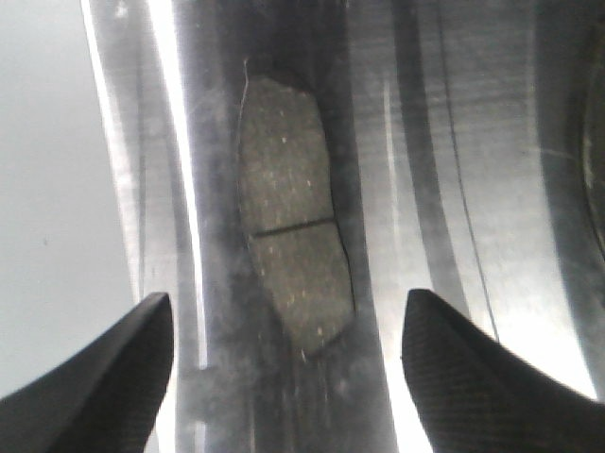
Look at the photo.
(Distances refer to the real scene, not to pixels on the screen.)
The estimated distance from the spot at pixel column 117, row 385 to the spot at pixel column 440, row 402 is 61 mm.
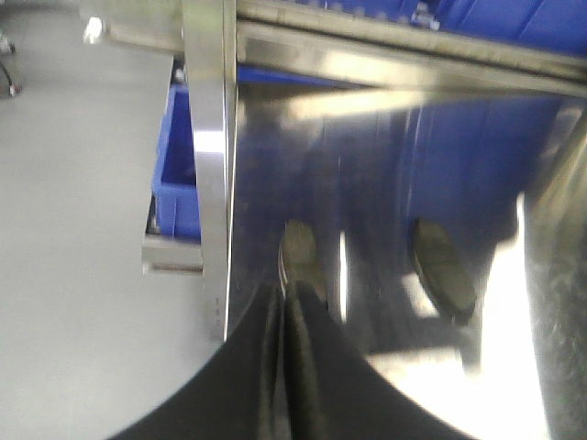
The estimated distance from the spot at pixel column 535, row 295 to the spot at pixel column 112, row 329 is 1036 mm.
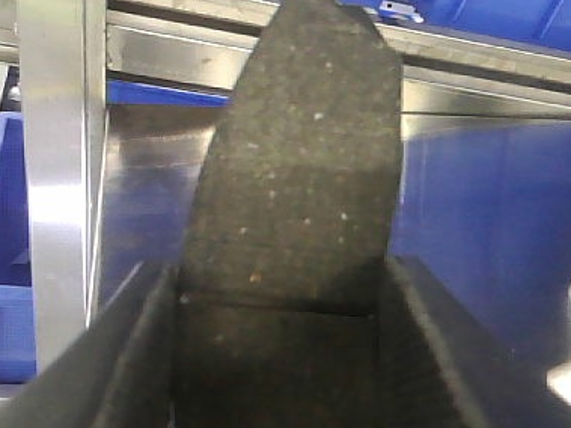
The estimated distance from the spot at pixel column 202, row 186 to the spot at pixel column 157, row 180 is 435 mm.
